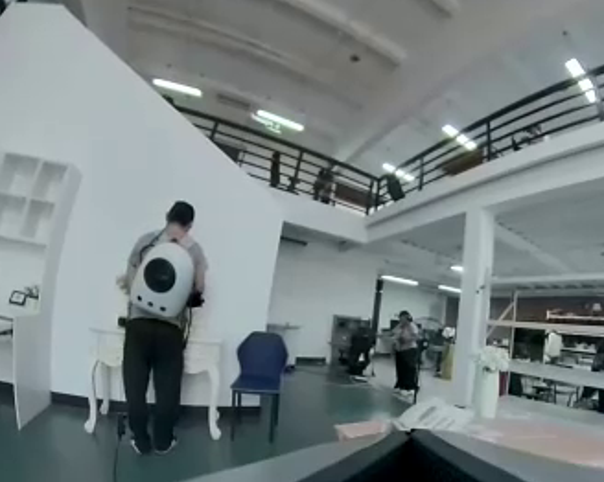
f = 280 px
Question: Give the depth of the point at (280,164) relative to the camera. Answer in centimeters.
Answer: The depth of the point at (280,164) is 546.9 centimeters.

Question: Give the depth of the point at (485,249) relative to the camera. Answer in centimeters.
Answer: The depth of the point at (485,249) is 240.3 centimeters.

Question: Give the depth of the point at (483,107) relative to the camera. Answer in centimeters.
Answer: The depth of the point at (483,107) is 511.4 centimeters.

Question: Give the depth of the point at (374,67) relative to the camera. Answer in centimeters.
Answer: The depth of the point at (374,67) is 573.9 centimeters.

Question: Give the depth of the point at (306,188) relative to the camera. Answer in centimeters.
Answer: The depth of the point at (306,188) is 543.7 centimeters.

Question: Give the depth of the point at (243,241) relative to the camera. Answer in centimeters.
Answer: The depth of the point at (243,241) is 275.1 centimeters.

